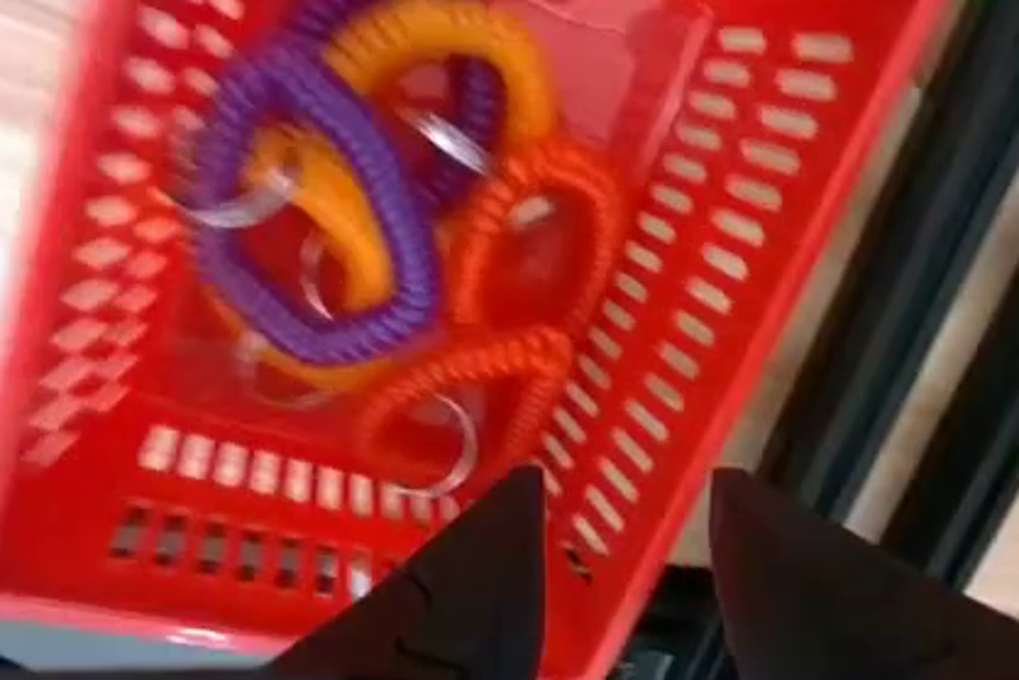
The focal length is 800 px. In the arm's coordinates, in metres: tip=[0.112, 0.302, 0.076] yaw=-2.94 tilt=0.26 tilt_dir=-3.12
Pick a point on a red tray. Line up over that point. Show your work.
Red tray: pixel (179, 519)
Where the gripper would land: (517, 308)
Offset right in the image ~ -0.072 m
Offset up in the image ~ -0.026 m
Image right, in the arm's axes = (cos(yaw), sin(yaw)) = (cos(-2.94), sin(-2.94)) = (-0.980, -0.200)
Image up, in the arm's axes = (-sin(yaw), cos(yaw)) = (0.200, -0.980)
Move = offset right * image right + offset up * image up = -0.072 * (-0.980, -0.200) + (-0.026) * (0.200, -0.980) = (0.065, 0.040) m
New position = tip + move = (0.112, 0.302) + (0.065, 0.040) = (0.177, 0.342) m
Distance to move = sqrt(0.065**2 + 0.040**2) = 0.076 m
Lined up already (within 0.02 m)? 0.076 >= 0.02, so no
